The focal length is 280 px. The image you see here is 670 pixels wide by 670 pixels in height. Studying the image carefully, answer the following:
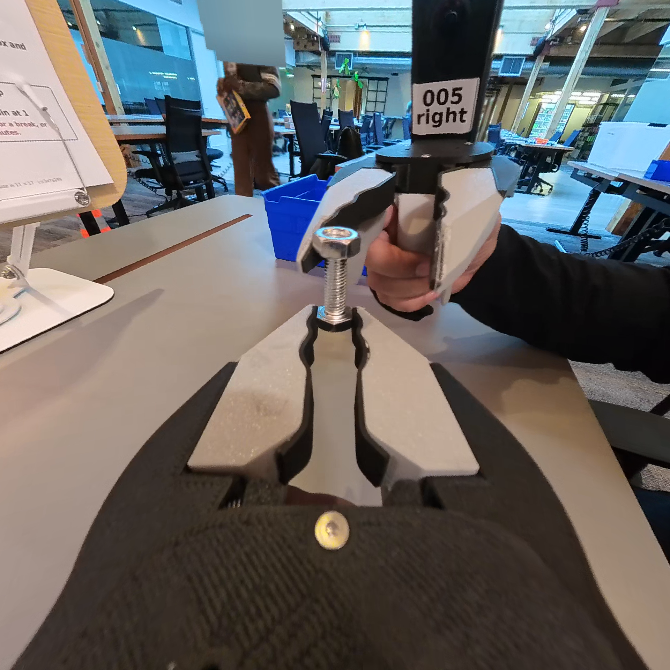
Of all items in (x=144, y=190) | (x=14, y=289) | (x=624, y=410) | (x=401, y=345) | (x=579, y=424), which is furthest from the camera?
(x=144, y=190)

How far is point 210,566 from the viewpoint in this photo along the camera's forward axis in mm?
45

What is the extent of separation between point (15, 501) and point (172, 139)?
9.921 feet

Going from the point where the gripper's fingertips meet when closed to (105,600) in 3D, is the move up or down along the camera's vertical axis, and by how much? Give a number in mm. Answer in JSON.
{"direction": "down", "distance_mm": 54}

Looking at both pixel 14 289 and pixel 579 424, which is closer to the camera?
pixel 579 424

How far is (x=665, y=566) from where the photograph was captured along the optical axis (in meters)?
0.17

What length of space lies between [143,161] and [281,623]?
550.1cm

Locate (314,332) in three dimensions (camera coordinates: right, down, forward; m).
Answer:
(-0.009, -0.001, 0.131)

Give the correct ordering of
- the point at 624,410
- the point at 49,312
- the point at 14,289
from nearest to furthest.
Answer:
the point at 49,312
the point at 14,289
the point at 624,410

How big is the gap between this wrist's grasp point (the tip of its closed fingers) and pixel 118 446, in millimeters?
190

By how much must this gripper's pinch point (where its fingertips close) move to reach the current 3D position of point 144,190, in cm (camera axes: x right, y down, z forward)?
(-249.3, -188.4, 353.6)

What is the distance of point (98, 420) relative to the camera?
219 millimetres

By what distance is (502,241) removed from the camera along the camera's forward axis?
24.6 cm

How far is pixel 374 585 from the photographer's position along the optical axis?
0.04m

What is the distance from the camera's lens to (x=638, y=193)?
1.97 metres

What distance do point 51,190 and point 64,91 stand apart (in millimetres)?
96

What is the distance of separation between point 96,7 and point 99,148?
22.885 ft

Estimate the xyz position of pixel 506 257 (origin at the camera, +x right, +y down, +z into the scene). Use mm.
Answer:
(150, -68, 246)

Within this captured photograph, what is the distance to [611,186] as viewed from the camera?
2.35 meters

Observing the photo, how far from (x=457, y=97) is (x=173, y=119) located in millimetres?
2991

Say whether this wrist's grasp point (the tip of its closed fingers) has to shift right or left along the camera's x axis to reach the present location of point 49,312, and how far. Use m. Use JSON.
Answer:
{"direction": "left", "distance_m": 0.322}

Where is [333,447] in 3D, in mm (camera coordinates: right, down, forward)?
(-1, 85, 213)

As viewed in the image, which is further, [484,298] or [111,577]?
[484,298]

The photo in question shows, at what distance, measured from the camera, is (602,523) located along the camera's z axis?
18.2 centimetres

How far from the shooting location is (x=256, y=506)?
2.08 inches

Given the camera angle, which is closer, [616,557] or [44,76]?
[616,557]

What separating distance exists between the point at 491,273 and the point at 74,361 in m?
0.39
